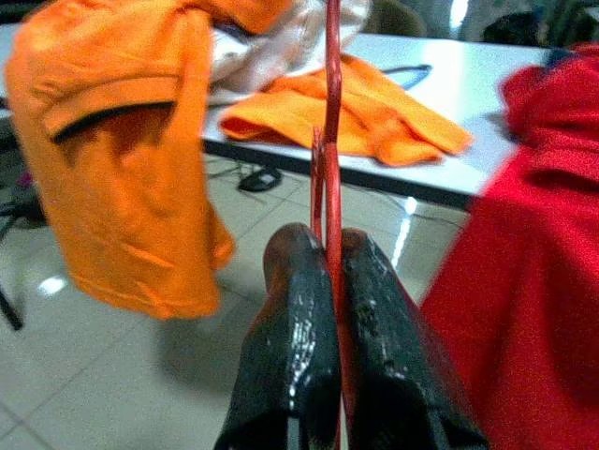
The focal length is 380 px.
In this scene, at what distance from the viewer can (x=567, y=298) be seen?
244 mm

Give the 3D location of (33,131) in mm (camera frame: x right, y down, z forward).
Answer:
(-250, -81, 353)

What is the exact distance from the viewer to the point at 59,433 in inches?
31.19

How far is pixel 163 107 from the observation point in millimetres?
346

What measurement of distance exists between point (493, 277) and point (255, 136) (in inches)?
9.06

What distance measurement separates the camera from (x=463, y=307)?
305mm

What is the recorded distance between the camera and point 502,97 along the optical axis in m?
0.367

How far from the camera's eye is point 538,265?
0.823ft

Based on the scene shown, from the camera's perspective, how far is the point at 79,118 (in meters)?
0.324

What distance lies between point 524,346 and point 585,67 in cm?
21.1

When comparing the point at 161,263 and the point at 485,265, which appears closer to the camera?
the point at 485,265

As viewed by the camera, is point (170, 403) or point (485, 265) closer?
point (485, 265)

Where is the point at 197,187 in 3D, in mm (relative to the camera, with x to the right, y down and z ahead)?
(-99, -29, 367)

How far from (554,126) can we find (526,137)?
0.027 meters

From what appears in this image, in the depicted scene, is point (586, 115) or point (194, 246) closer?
point (586, 115)

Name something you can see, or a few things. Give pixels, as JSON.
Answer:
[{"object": "thin red wire hanger", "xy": [329, 123]}]

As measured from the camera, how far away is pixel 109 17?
0.304 meters

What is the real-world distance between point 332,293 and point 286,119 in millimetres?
284
